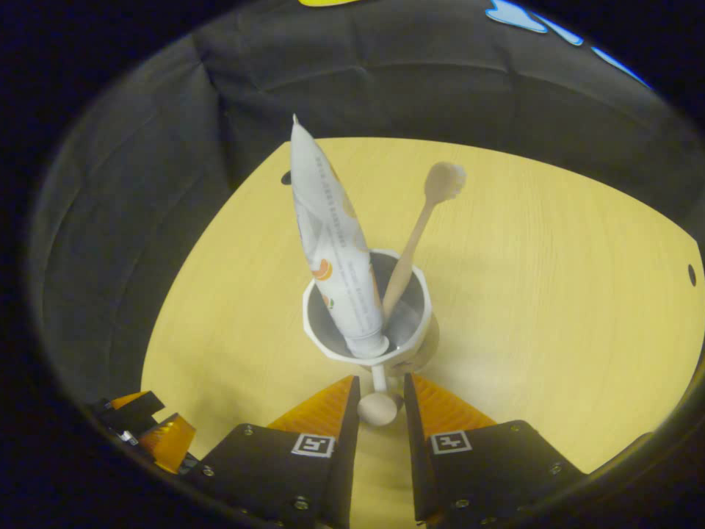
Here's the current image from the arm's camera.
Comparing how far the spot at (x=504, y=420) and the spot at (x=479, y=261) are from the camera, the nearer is the spot at (x=504, y=420).
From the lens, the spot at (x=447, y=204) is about 12 inches away.
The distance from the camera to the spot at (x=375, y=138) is 18 inches.
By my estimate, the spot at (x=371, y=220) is 13 inches from the camera.
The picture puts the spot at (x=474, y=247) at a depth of 10 inches.
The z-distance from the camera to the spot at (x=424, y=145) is 16 inches.
